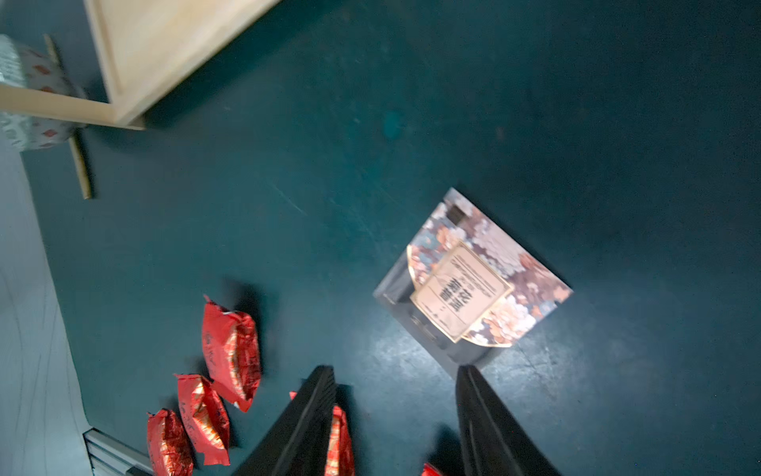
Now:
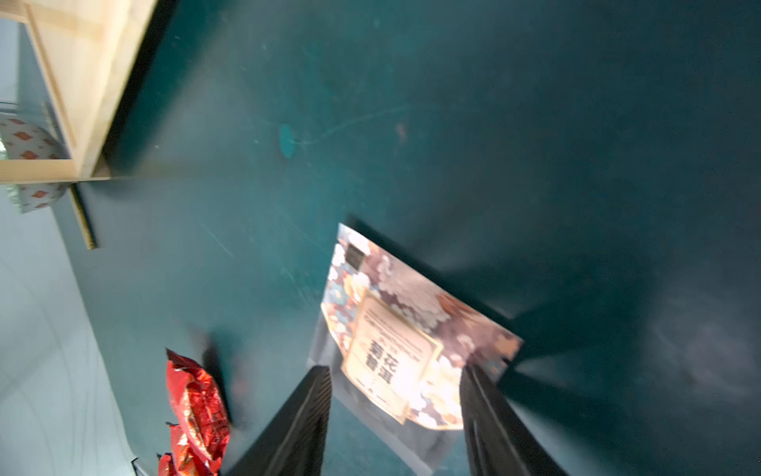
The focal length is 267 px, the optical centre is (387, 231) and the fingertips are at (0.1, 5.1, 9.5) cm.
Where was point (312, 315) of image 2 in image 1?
[386, 265]
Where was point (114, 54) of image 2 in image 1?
[227, 21]
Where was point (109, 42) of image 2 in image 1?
[224, 11]
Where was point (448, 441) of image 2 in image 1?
[491, 355]
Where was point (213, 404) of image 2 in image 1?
[251, 349]
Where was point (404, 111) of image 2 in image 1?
[504, 119]
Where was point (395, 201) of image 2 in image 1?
[487, 183]
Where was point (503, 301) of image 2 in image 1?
[565, 263]
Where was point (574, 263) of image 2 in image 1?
[611, 241]
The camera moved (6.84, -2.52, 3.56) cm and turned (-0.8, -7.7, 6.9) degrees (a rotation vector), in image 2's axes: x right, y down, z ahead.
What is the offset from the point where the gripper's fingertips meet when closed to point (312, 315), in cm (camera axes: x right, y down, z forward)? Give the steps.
In image 1: (386, 265)
Lens distortion: small
Without the rotation = (386, 265) rotated by (0.8, 7.7, -6.9) degrees = (426, 259)
Disparity in x = 426 - 312 = 114 px
Pixels from centre = 426 - 387 = 39 px
Depth = (focal length × move right - pixels from centre × move ahead) / disparity = (267 × 6.84 - 39 × 3.56) / 114 = (1826.28 - 138.84) / 114 = 1687.44 / 114 = 14.8 cm
Right of the camera ≈ -4.2 cm
Down from the camera ≈ 4.4 cm
From the fingertips = (right, down, depth) - fingertips = (-4.2, 4.4, 14.8) - (0.1, 5.1, 9.5) = (-4.3, -0.7, 5.3) cm
Is that point where the fingertips would close? no
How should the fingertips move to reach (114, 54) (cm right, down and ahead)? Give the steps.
In image 1: (227, 21)
Lens distortion: small
Without the rotation = (227, 21) rotated by (0.8, 7.7, -6.9) degrees = (249, 48)
Disparity in x = 249 - 114 = 135 px
Pixels from centre = 249 - 387 = -138 px
Depth = (focal length × move right - pixels from centre × move ahead) / disparity = (267 × 6.84 - (-138) × 3.56) / 135 = (1826.28 - (-491.28)) / 135 = 2317.56 / 135 = 17.2 cm
Right of the camera ≈ -17.7 cm
Down from the camera ≈ -10.6 cm
From the fingertips = (right, down, depth) - fingertips = (-17.7, -10.6, 17.2) - (0.1, 5.1, 9.5) = (-17.8, -15.7, 7.7) cm
Is that point where the fingertips would close? no
